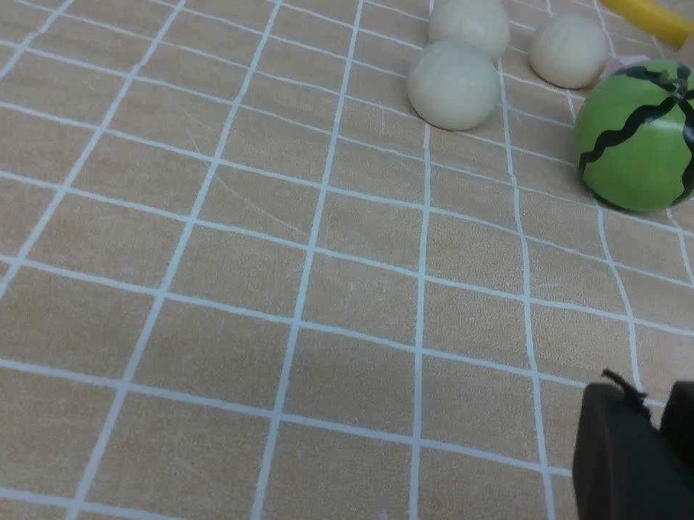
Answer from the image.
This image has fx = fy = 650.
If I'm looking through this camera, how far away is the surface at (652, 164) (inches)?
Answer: Close to 11.9in.
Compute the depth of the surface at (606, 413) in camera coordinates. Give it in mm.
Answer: I'd estimate 99mm.
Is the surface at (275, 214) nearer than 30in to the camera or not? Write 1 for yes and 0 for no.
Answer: 1
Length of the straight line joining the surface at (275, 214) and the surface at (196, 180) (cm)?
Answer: Around 3.6cm.
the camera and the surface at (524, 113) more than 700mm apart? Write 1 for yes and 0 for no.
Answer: 0
